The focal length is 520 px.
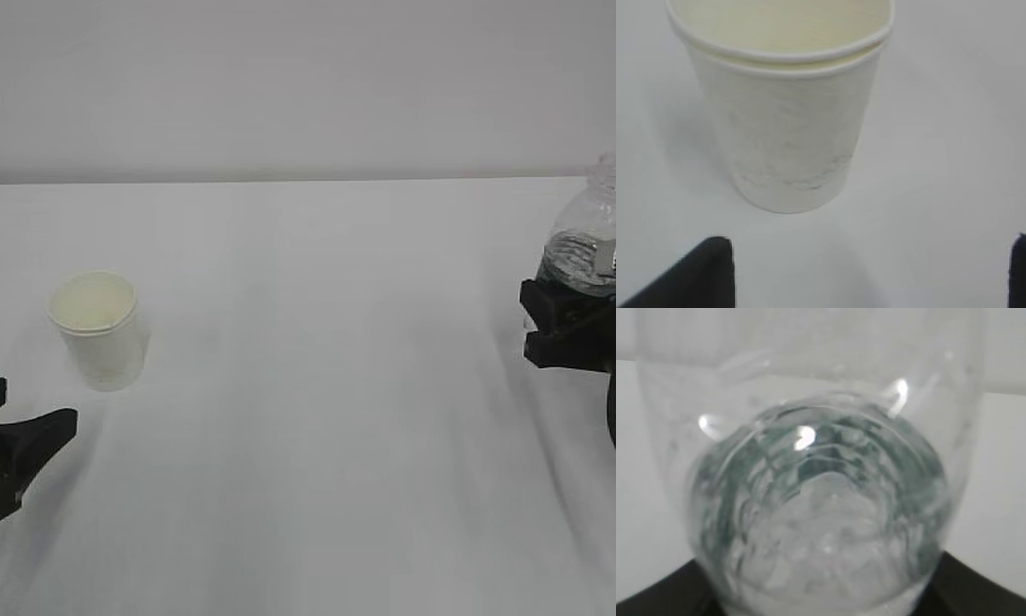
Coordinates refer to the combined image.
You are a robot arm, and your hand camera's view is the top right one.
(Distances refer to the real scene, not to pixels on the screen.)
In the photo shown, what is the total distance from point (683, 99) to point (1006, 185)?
6.48 inches

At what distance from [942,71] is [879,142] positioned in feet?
0.226

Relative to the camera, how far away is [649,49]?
11.77 inches

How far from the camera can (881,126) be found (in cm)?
25.8

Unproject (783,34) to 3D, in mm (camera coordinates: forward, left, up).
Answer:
(219, 16, 50)

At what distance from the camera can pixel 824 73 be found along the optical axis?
16.0 centimetres

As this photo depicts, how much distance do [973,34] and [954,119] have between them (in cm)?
7.9

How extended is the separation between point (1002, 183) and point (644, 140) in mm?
168

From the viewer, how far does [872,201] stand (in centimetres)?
22.7

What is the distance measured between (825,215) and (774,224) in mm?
22

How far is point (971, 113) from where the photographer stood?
26.5cm

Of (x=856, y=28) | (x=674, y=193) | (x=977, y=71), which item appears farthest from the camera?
(x=977, y=71)

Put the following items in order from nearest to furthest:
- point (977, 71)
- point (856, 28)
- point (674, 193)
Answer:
point (856, 28) < point (674, 193) < point (977, 71)

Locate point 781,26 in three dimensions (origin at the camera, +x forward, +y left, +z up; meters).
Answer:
(0.216, 0.016, 0.053)

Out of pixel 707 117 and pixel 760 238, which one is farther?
pixel 707 117

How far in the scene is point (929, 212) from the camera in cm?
22.3

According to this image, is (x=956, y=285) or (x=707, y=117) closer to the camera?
(x=956, y=285)

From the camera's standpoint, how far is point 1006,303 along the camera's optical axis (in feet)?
0.643

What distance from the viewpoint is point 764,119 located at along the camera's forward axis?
0.576ft

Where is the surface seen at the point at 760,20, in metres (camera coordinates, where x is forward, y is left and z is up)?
(0.210, 0.024, 0.054)

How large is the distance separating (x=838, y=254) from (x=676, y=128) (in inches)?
4.10

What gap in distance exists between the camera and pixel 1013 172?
238 mm

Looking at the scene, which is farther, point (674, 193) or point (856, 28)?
point (674, 193)
